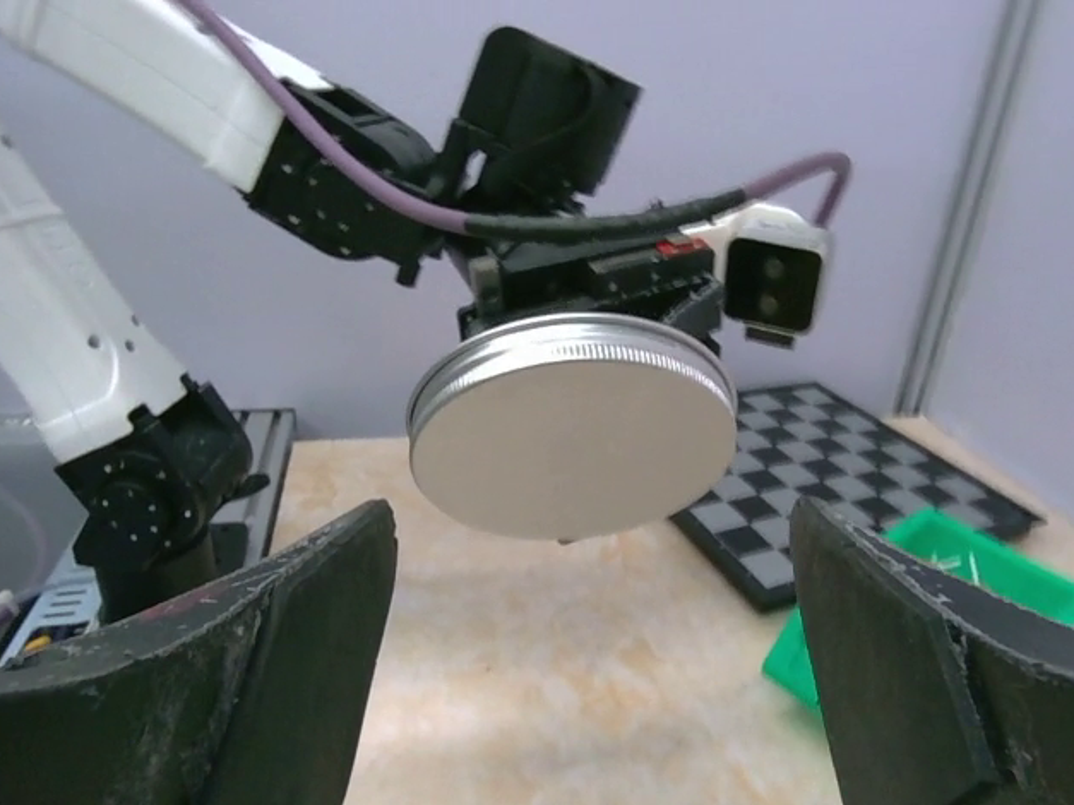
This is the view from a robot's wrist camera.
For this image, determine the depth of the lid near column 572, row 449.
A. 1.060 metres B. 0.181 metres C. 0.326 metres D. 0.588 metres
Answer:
B
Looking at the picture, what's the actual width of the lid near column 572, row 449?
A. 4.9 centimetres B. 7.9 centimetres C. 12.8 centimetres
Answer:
B
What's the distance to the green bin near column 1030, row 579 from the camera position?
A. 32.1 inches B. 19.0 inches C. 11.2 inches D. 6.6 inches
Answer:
B
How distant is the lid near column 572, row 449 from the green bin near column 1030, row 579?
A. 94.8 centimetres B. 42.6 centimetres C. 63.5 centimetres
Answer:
B
